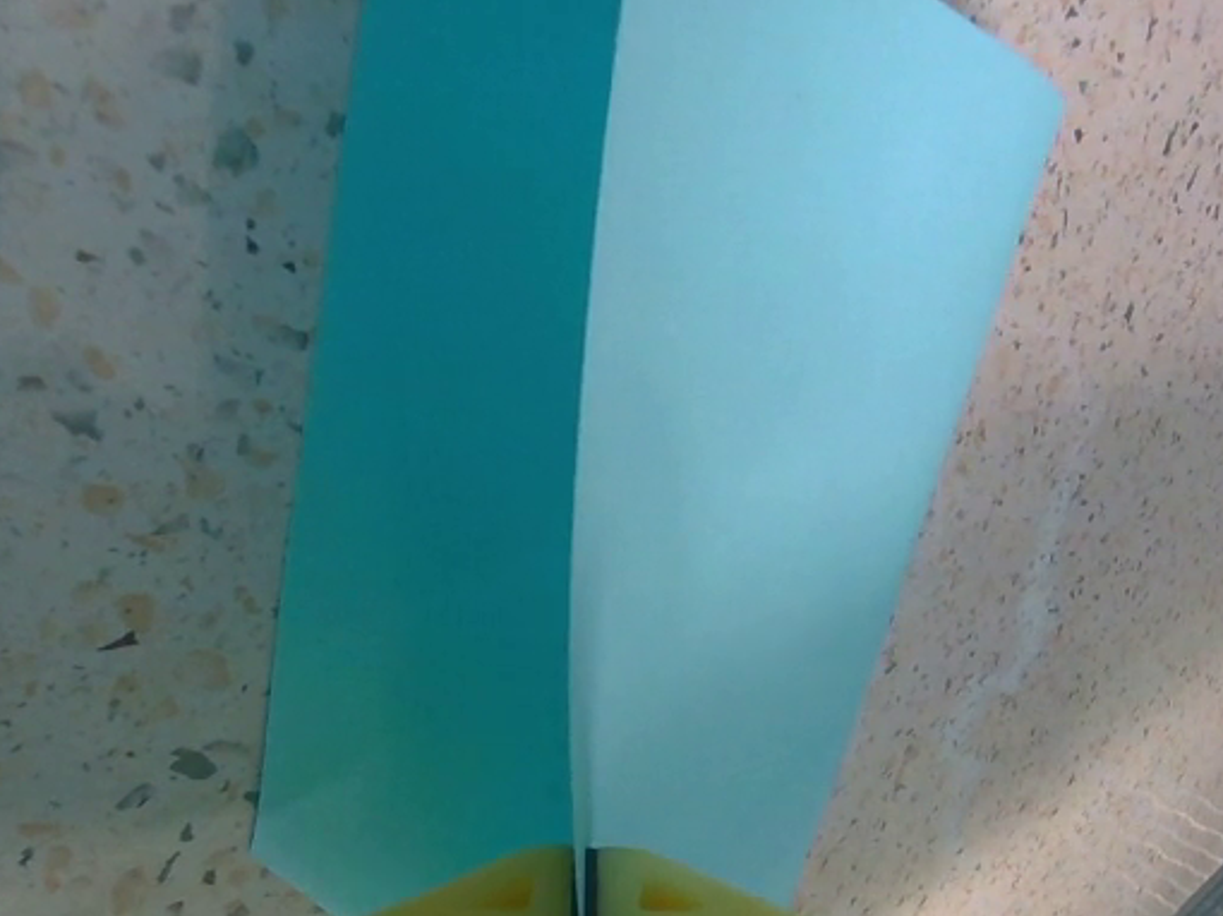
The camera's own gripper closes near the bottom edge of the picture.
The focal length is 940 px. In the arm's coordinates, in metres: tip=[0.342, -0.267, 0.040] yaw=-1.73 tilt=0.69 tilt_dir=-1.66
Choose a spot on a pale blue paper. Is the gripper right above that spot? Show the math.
Pale blue paper: pixel (416, 742)
Going straight down, the gripper lands at: (504, 818)
Offset right in the picture ≈ -0.007 m
Offset up in the picture ≈ 0.010 m
Picture right, in the arm's axes = (cos(yaw), sin(yaw)) = (cos(-1.73), sin(-1.73)) = (-0.159, -0.987)
Picture up, in the arm's axes = (-sin(yaw), cos(yaw)) = (0.987, -0.159)
Move = offset right × picture right + offset up × picture up = -0.007 × (-0.159, -0.987) + 0.010 × (0.987, -0.159) = (0.011, 0.005) m
Target = tip + move = (0.342, -0.267) + (0.011, 0.005) = (0.353, -0.262) m
Length of the move = √(0.011² + 0.005²) = 0.012 m
Lined up (within 0.02 m)? 0.012 < 0.02, so yes
